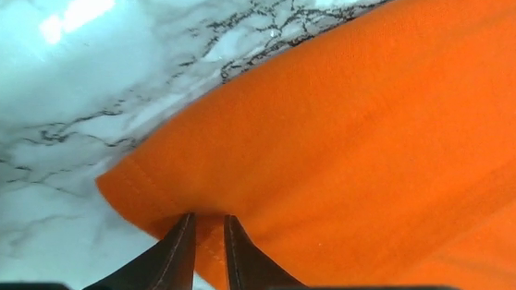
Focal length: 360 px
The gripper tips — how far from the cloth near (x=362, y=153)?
Around 72 mm.
